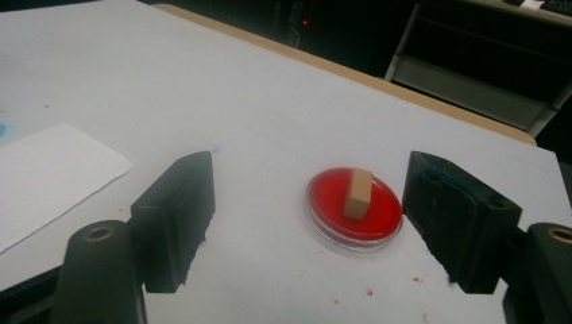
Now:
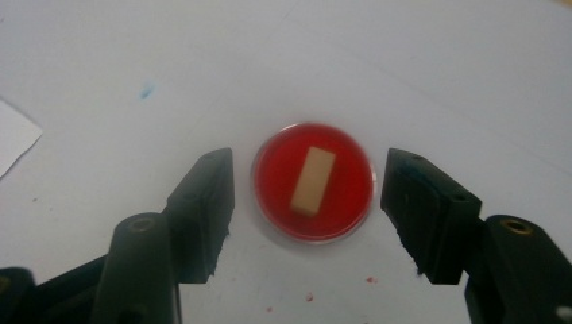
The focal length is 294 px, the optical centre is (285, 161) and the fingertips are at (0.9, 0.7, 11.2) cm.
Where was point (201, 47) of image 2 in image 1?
[256, 127]
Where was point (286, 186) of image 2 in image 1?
[338, 199]
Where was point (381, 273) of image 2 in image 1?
[423, 274]
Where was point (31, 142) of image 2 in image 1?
[123, 171]
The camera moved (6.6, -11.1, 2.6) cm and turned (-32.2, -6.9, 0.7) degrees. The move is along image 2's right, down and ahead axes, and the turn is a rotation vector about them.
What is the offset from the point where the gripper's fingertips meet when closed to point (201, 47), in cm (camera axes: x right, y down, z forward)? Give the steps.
In image 1: (256, 127)
Lens distortion: small
With the camera's turn undone = (256, 127) rotated by (32.2, 6.9, -0.7) degrees = (288, -74)
Parallax in y = -74 - 47 = -121 px
Pixels from centre = -74 - 161 = -235 px
Depth = (focal length · move down - pixels from centre · move ahead) / parallax = (294 · (-11.1) - (-235) · 2.6) / (-121) = (-3263.4 - (-611)) / (-121) = -2652.4 / (-121) = 21.9 cm
Right of the camera = (x - centre x) · depth / focal length = (201 - 285) · 21.9 / 294 = -6.3 cm
Down from the camera = (y - centre y) · depth / focal length = (47 - 161) · 21.9 / 294 = -8.5 cm
Offset = (right, down, depth) - fingertips = (-6.3, -8.5, 21.9) - (0.9, 0.7, 11.2) = (-7.2, -9.2, 10.7) cm
Would closing now pinch that exact spot? no
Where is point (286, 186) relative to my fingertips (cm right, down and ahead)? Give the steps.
In image 1: (338, 199)
Lens distortion: small
With the camera's turn undone = (338, 199) rotated by (32.2, 6.9, -0.7) degrees = (383, 22)
Parallax in y = 22 - 186 = -164 px
Pixels from centre = 22 - 161 = -139 px
Depth = (focal length · move down - pixels from centre · move ahead) / parallax = (294 · (-11.1) - (-139) · 2.6) / (-164) = (-3263.4 - (-361.4)) / (-164) = -2902 / (-164) = 17.7 cm
Right of the camera = (x - centre x) · depth / focal length = (286 - 285) · 17.7 / 294 = 0.1 cm
Down from the camera = (y - centre y) · depth / focal length = (186 - 161) · 17.7 / 294 = 1.5 cm
Offset = (right, down, depth) - fingertips = (0.1, 1.5, 17.7) - (0.9, 0.7, 11.2) = (-0.8, 0.8, 6.5) cm
Would closing now pinch that exact spot? no
